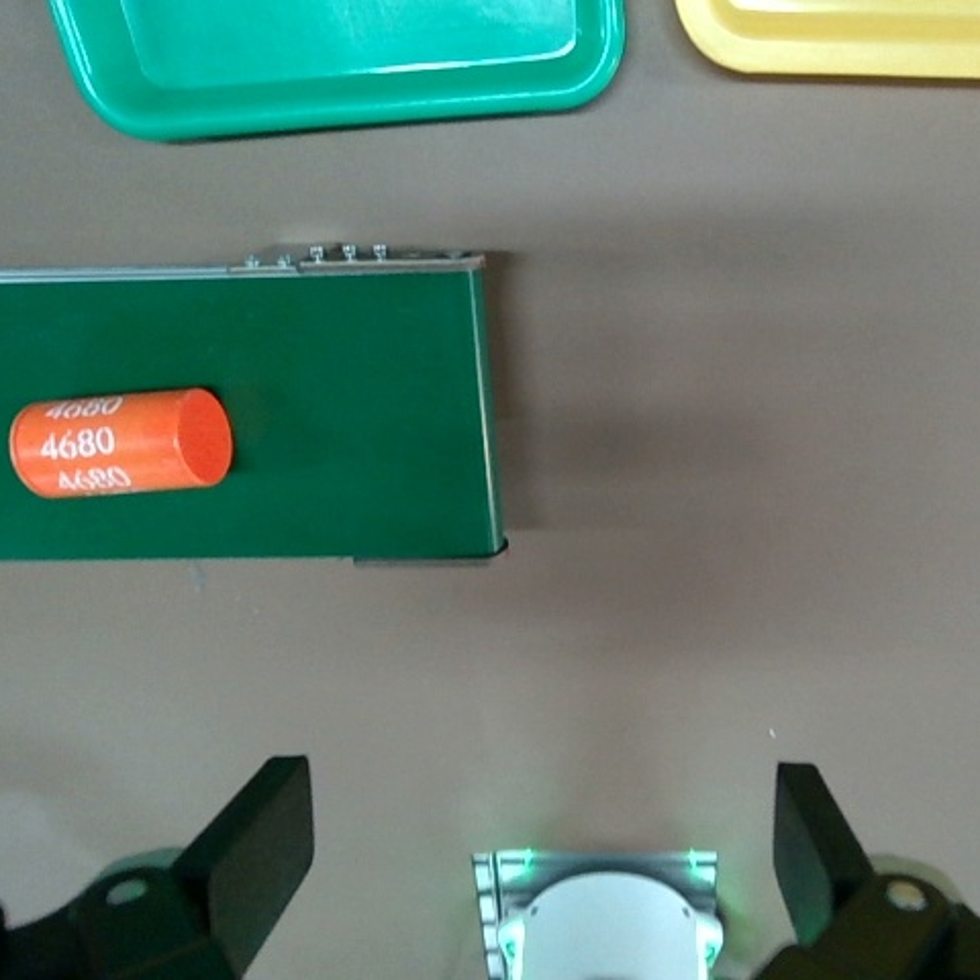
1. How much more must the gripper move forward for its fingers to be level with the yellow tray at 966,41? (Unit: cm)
Around 21.1 centimeters
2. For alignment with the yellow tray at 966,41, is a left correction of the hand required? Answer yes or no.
No
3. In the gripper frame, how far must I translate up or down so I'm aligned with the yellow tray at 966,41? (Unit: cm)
23.8 centimeters up
